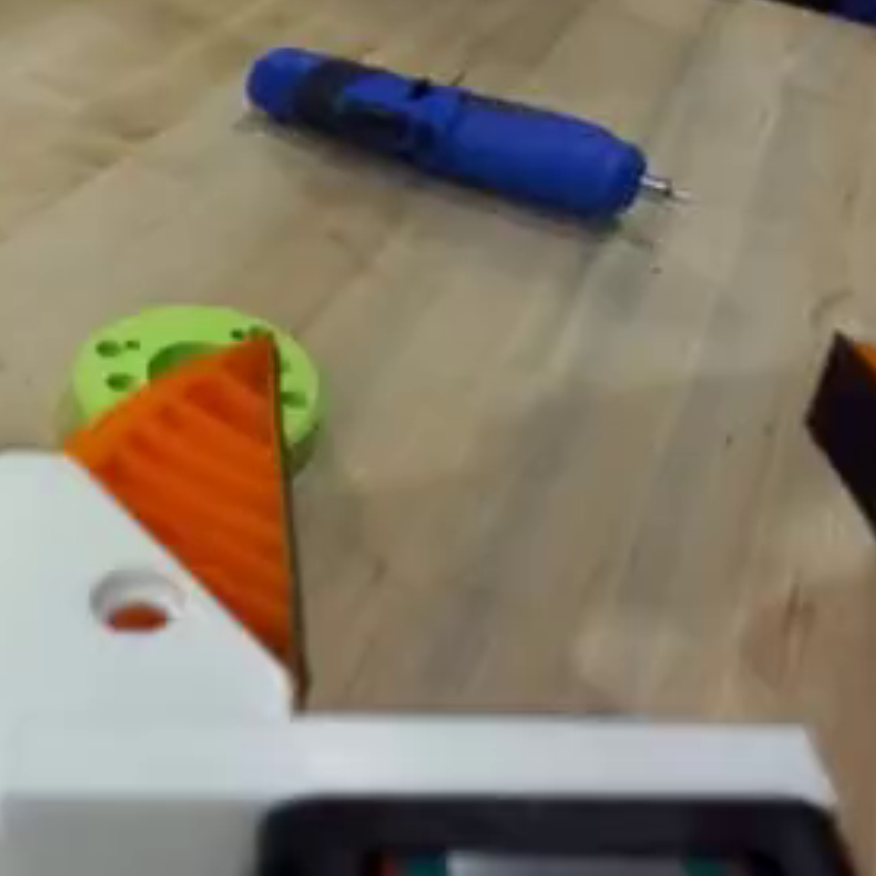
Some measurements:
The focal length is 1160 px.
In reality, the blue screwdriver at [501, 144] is 44 millimeters wide.
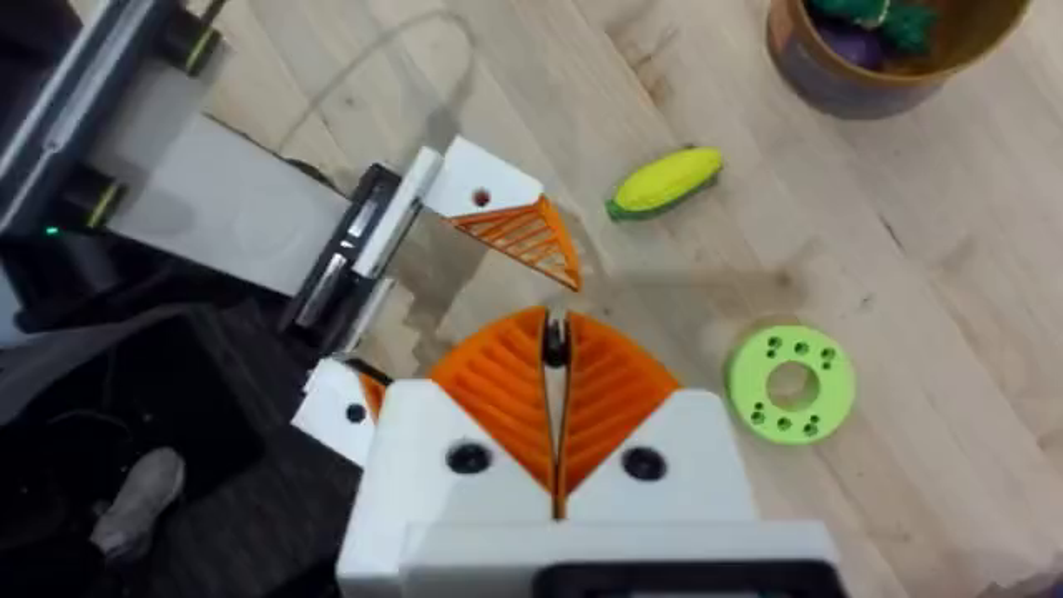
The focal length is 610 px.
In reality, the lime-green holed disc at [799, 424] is 91 millimeters wide.
